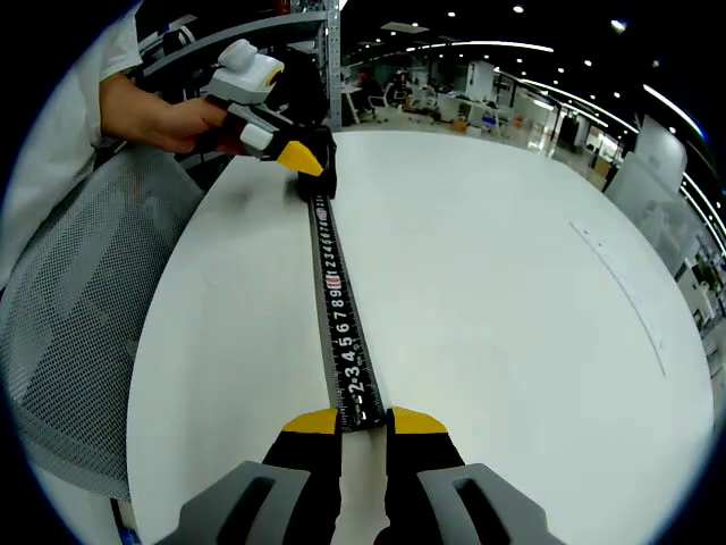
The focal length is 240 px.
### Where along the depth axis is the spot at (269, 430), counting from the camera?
From the viewpoint of this photo, the spot at (269, 430) is 112 mm away.

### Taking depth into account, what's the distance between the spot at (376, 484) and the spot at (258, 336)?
The spot at (258, 336) lies at a distance from the spot at (376, 484) of about 118 mm.

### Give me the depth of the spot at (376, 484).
The range from the camera to the spot at (376, 484) is 95 mm.

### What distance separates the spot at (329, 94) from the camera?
The distance from the camera to the spot at (329, 94) is 829 mm.

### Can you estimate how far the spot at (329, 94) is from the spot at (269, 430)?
The spot at (269, 430) and the spot at (329, 94) are 1206 mm apart.

